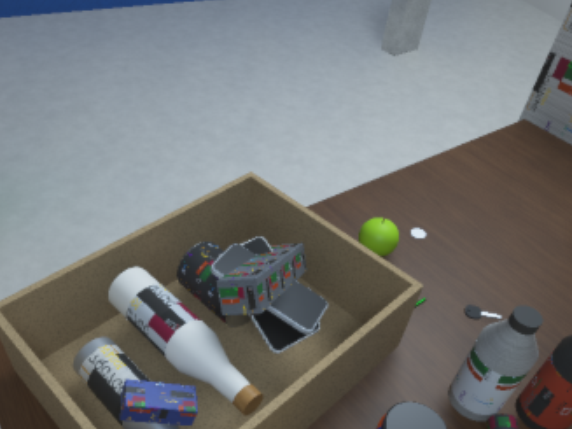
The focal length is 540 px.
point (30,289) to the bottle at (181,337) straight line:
179mm.
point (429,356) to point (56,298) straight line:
484mm.
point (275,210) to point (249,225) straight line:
78mm.
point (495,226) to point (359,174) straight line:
1513mm.
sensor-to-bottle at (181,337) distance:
588mm.
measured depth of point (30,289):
590mm.
